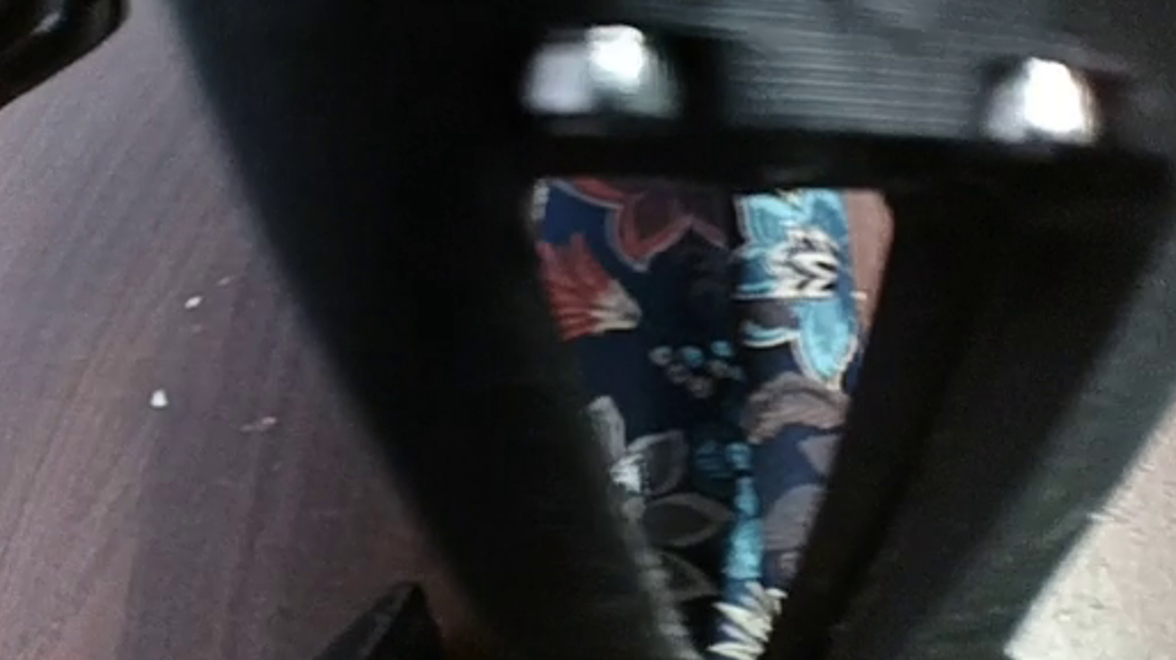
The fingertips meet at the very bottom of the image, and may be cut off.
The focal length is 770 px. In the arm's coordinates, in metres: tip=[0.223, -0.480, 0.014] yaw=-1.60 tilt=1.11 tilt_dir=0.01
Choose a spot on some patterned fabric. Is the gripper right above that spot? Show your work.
Patterned fabric: pixel (709, 411)
Going straight down, the gripper lands at: (665, 629)
Error right in the picture ≈ 0.006 m
Error up in the picture ≈ 0.028 m
Picture right, in the arm's axes = (cos(yaw), sin(yaw)) = (cos(-1.60), sin(-1.60)) = (-0.029, -1.000)
Picture up, in the arm's axes = (-sin(yaw), cos(yaw)) = (1.000, -0.029)
Move = error right * picture right + error up * picture up = 0.006 * (-0.029, -1.000) + 0.028 * (1.000, -0.029) = (0.028, -0.007) m
New position = tip + move = (0.223, -0.480) + (0.028, -0.007) = (0.251, -0.487) m
Distance to move = sqrt(0.028^2 + (-0.007)^2) = 0.029 m
Lined up (within 0.02 m)? 0.029 >= 0.02, so no
